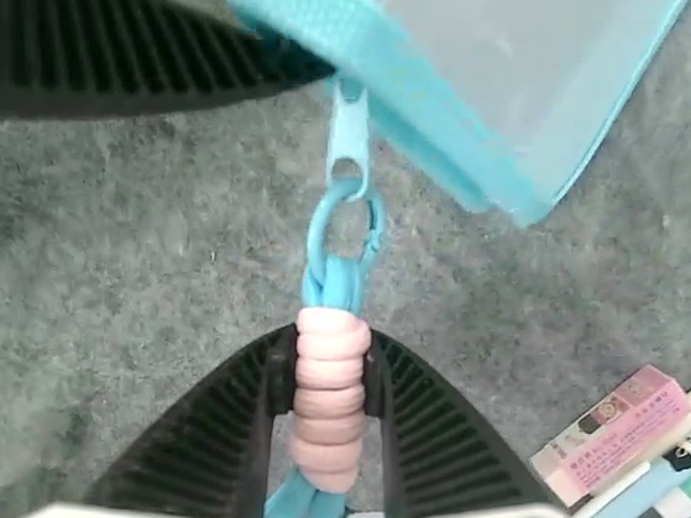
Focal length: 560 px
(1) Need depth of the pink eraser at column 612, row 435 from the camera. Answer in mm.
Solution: Approximately 197 millimetres.
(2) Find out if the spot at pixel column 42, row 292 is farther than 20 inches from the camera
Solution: No.
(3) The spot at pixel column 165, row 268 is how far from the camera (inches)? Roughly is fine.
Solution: Approximately 8 inches.
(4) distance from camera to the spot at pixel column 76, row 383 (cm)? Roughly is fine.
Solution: Approximately 20 centimetres.
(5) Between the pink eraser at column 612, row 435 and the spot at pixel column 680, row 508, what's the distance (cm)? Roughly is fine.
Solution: Approximately 4 centimetres.
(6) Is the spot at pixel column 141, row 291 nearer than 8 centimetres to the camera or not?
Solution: No.
